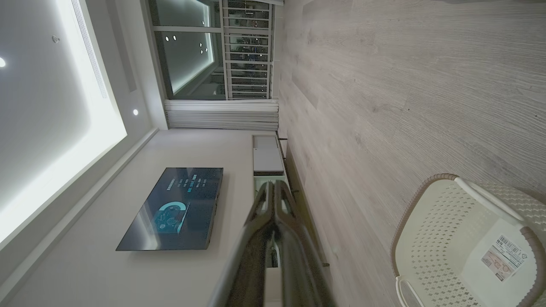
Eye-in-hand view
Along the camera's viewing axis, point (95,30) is 3.055 meters out.
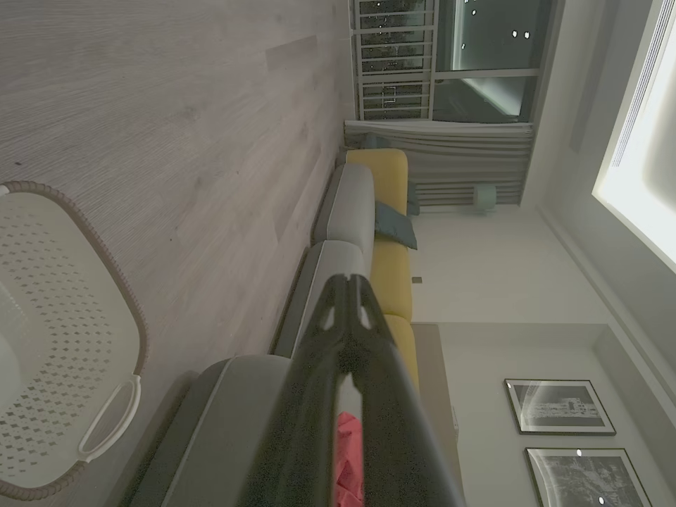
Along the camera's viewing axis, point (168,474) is 0.636 meters out.
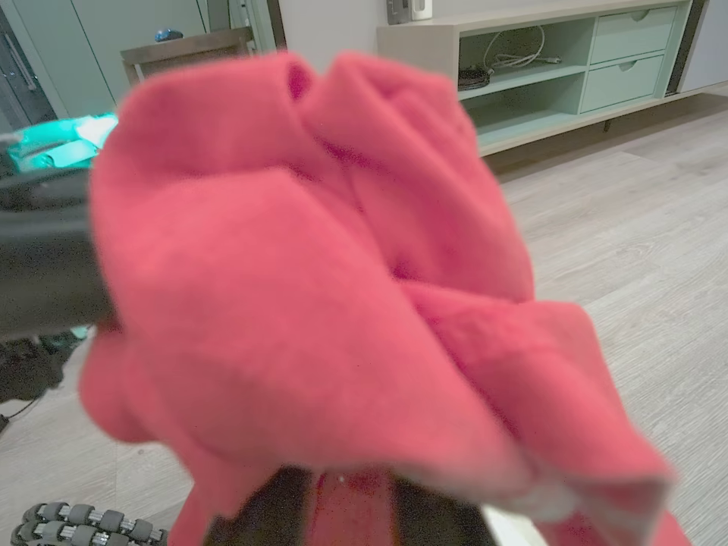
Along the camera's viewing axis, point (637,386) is 0.691 meters out.
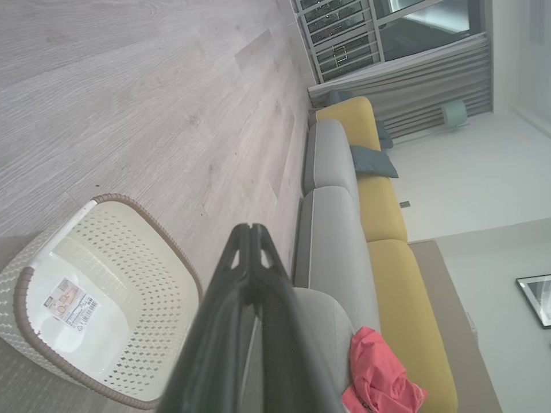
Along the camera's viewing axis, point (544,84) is 3.366 meters out.
